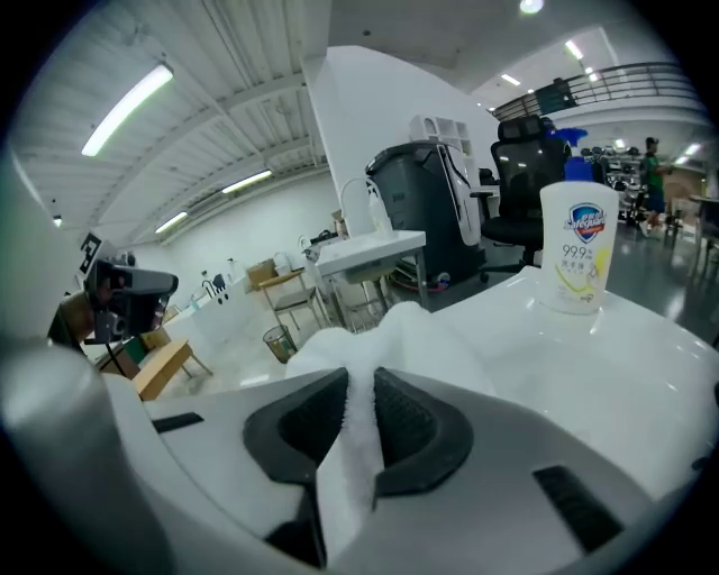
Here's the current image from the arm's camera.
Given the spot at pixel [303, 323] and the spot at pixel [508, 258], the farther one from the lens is the spot at pixel [303, 323].
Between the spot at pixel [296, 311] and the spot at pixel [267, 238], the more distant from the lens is the spot at pixel [267, 238].
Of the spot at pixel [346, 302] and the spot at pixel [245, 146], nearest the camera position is the spot at pixel [346, 302].
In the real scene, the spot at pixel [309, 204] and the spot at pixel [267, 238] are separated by one hundred fifty-five centimetres, point to point.
